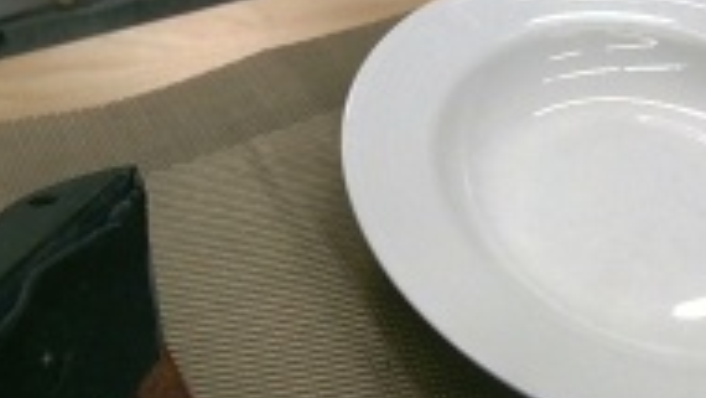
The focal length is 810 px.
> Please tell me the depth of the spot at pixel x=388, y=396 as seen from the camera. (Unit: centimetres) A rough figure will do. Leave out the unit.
23
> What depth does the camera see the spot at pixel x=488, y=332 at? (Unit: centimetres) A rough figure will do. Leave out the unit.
20
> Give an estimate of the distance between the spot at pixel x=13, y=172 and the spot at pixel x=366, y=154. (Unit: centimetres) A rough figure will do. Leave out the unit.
13
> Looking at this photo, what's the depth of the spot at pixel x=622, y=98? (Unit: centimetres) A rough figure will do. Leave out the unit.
30
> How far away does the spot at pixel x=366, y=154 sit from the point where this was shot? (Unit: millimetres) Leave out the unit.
247
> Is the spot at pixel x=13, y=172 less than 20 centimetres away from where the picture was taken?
no
